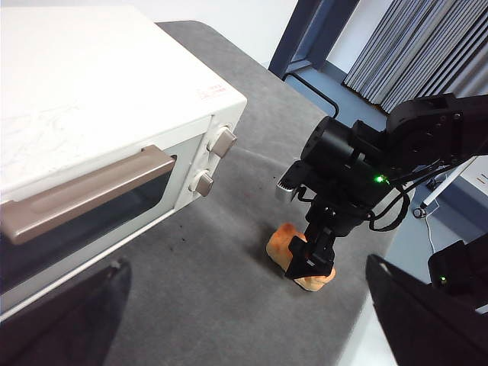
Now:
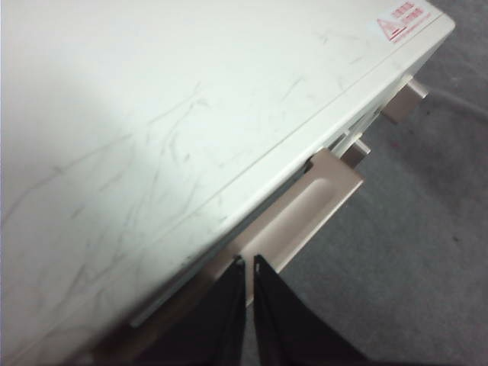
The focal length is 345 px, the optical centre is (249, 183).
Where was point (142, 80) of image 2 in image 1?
[41, 93]
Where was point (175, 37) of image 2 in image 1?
[66, 78]
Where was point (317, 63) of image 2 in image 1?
[153, 102]
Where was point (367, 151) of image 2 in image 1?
[210, 181]
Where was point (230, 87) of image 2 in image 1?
[96, 103]
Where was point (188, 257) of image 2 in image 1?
[53, 168]
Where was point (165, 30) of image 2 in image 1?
[61, 74]
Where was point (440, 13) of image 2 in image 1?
[237, 91]
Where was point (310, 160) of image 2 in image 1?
[144, 148]
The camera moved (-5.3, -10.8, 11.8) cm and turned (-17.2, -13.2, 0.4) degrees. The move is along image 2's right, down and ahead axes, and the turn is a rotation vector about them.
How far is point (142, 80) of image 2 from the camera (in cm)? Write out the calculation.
Same point in image 1: (41, 93)
Lens distortion: small
Corrected for the turn = (41, 93) rotated by (17.2, 13.2, -0.4) degrees = (119, -12)
Shift in y = -12 - 80 = -92 px
Pixels from centre = -12 - 183 = -195 px
Depth = (focal length * move down - pixels from centre * move ahead) / shift = (345 * (-10.8) - (-195) * 11.8) / (-92) = (-3726 - (-2301)) / (-92) = -1425 / (-92) = 15.5 cm
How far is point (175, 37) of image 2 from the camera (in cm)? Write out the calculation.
Same point in image 1: (66, 78)
Lens distortion: small
Corrected for the turn = (66, 78) rotated by (17.2, 13.2, -0.4) degrees = (139, -32)
Shift in y = -32 - 37 = -69 px
Pixels from centre = -32 - 183 = -215 px
Depth = (focal length * move down - pixels from centre * move ahead) / shift = (345 * (-10.8) - (-215) * 11.8) / (-69) = (-3726 - (-2537)) / (-69) = -1189 / (-69) = 17.2 cm
